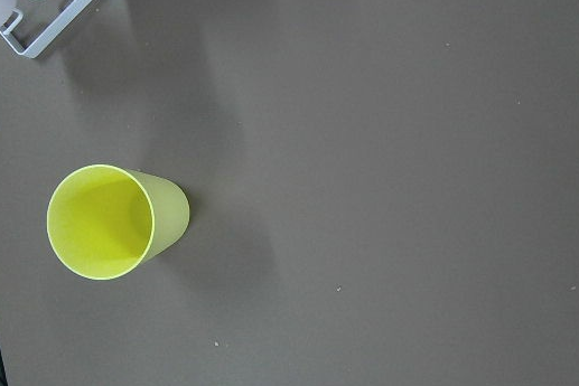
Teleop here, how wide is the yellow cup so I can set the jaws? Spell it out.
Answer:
nine centimetres
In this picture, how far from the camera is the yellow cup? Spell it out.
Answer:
thirty-seven centimetres
